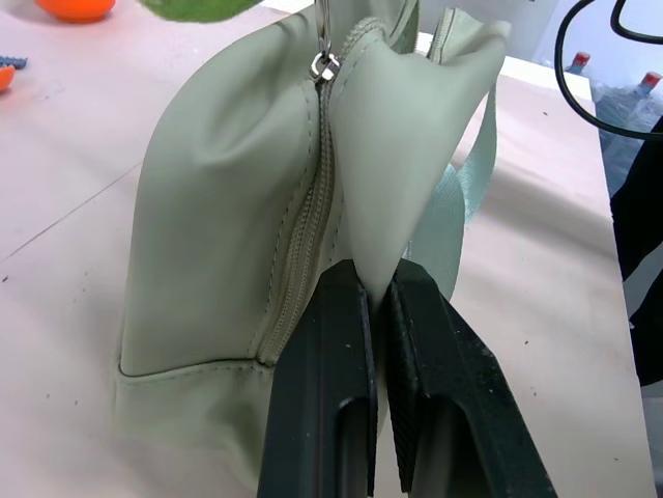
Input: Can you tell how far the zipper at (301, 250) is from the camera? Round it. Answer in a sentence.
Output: In camera coordinates, the zipper at (301, 250) has a depth of 0.11 meters.
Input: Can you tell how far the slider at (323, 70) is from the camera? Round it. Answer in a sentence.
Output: In camera coordinates, the slider at (323, 70) has a depth of 0.10 meters.
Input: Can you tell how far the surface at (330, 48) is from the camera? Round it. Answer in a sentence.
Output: In camera coordinates, the surface at (330, 48) has a depth of 0.11 meters.
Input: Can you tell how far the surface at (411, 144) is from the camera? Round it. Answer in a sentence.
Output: In camera coordinates, the surface at (411, 144) has a depth of 0.08 meters.
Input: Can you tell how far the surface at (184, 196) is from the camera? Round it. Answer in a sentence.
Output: In camera coordinates, the surface at (184, 196) has a depth of 0.10 meters.
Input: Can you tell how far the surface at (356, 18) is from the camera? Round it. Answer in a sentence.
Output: In camera coordinates, the surface at (356, 18) has a depth of 0.11 meters.
